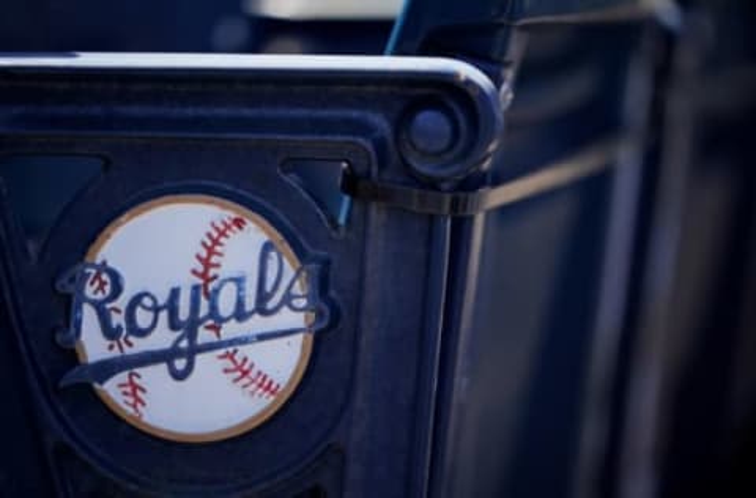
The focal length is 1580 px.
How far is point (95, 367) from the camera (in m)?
0.779
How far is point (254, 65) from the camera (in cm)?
74.7
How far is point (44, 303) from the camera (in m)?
0.783
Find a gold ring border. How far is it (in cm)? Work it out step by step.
Location: (303, 349)
Edge pixels: (189, 194), (221, 440)
Size in the image = sqrt((221 - 189)**2 + (440 - 194)**2) = 248 px
Physical size ~ 12.5 cm
Distance = focal length * physical size / size in the image = 1580 * 12.5 / 248 = 79.6 cm
